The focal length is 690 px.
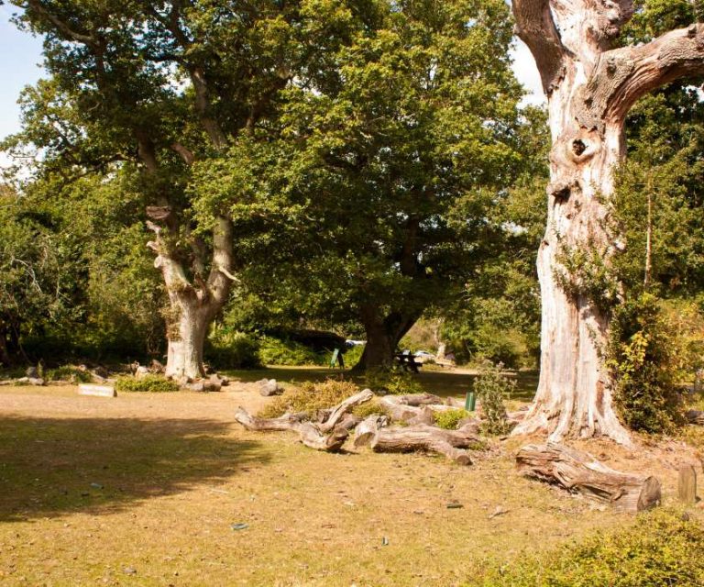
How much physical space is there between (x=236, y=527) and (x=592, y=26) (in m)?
11.7

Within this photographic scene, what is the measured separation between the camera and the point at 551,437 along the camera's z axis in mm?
12523

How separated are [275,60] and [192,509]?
57.6 feet

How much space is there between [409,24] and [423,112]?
5.12 meters

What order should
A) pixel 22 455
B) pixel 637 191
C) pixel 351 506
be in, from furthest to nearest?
pixel 637 191
pixel 22 455
pixel 351 506

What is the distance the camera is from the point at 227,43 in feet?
74.0

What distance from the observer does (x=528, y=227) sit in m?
23.5

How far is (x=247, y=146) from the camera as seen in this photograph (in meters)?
21.2

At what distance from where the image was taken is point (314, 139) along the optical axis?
2097 centimetres

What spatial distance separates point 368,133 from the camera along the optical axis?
73.1 feet

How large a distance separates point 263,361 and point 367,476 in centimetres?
2710

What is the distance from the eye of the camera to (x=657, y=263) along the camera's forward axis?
12.5 meters

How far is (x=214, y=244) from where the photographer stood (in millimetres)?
24141

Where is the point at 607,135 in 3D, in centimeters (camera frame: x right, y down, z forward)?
(503, -312, 1352)

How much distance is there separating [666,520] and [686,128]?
67.2 feet

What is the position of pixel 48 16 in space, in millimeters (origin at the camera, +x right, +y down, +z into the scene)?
(-9614, -8773, 21719)

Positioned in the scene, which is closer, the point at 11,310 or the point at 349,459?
the point at 349,459

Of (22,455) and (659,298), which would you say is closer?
(22,455)

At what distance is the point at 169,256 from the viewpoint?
23719mm

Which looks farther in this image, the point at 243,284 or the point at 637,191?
the point at 243,284

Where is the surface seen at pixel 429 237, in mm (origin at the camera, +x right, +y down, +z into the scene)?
(3077, -2239, 27266)

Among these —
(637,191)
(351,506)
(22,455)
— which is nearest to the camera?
(351,506)

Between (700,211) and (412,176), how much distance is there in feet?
30.9
